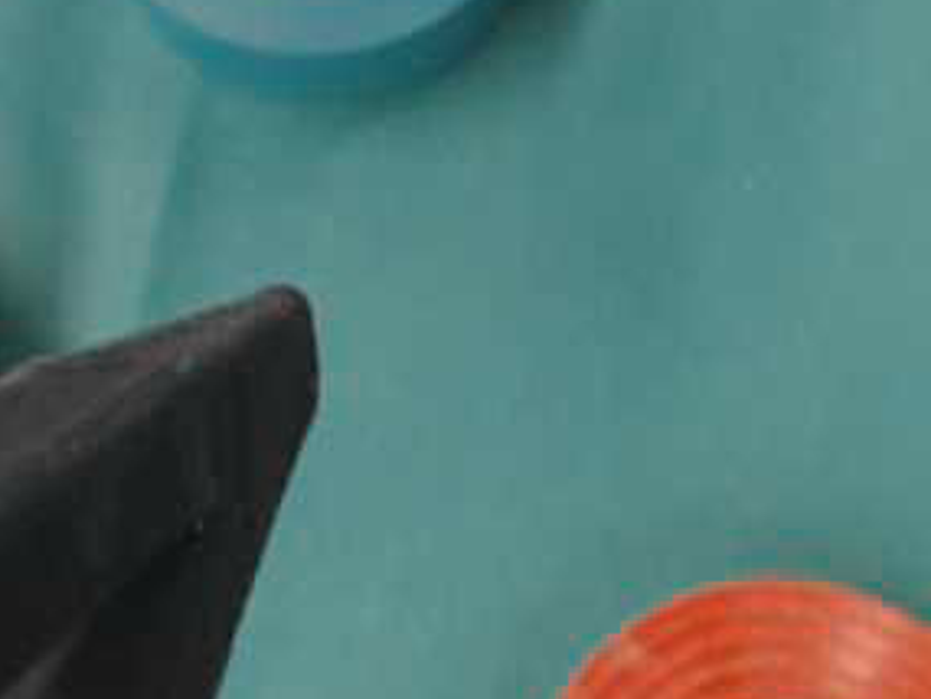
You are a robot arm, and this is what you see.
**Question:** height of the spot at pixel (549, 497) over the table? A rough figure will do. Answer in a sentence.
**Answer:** Its height is 0 cm.

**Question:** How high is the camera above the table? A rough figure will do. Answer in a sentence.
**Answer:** It's 31 cm up.

